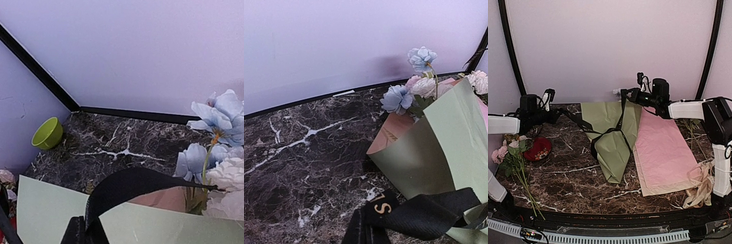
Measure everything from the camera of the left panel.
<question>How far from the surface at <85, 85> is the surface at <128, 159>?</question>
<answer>approx. 28.5 centimeters</answer>
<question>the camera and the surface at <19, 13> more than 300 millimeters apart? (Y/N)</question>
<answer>Y</answer>
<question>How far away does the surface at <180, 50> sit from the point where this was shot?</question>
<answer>approx. 31.5 centimeters</answer>
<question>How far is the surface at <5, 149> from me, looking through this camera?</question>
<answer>approx. 66.3 centimeters</answer>
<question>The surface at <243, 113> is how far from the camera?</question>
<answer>approx. 17.1 centimeters</answer>
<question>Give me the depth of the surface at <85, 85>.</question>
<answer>approx. 62.0 centimeters</answer>
